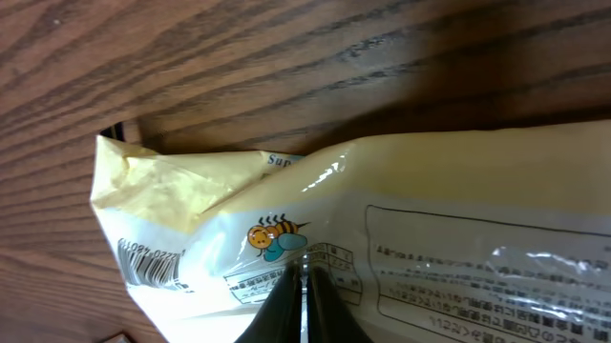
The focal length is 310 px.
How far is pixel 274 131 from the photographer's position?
10.7cm

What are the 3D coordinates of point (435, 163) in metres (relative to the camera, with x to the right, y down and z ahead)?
(0.035, -0.002, 0.081)

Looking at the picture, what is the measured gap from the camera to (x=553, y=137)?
2.88 inches

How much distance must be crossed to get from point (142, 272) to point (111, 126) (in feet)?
0.207

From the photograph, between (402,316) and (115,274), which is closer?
(402,316)

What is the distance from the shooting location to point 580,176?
0.069 metres

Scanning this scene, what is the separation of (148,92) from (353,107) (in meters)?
0.079

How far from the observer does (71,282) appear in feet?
0.643

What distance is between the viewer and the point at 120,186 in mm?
121

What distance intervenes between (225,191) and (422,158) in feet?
0.216

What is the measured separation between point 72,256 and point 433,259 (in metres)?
0.202

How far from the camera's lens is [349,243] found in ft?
0.305

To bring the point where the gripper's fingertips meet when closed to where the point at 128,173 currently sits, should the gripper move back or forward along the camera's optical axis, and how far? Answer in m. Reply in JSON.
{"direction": "forward", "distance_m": 0.024}

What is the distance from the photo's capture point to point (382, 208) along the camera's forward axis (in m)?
0.087

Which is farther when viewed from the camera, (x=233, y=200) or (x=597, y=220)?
(x=233, y=200)

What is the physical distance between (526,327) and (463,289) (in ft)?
0.054

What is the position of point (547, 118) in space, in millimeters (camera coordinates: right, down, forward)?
(64, -13, 80)

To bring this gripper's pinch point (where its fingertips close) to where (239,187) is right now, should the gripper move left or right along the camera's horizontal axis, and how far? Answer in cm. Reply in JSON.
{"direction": "left", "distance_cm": 2.2}

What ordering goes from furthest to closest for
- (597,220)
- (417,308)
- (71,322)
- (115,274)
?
(71,322) > (115,274) > (417,308) > (597,220)

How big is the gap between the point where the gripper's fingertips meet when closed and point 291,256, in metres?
0.009

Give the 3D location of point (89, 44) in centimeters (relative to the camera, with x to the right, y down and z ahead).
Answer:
(-8.2, -4.9, 11.8)

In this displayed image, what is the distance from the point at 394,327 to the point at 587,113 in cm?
7.7

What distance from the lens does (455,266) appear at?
0.270 feet

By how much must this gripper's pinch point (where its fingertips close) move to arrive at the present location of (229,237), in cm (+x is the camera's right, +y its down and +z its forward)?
(-2.4, -1.3, 0.6)

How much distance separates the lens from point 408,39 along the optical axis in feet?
0.274

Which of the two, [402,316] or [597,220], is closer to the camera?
[597,220]

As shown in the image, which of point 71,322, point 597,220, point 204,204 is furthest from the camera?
point 71,322
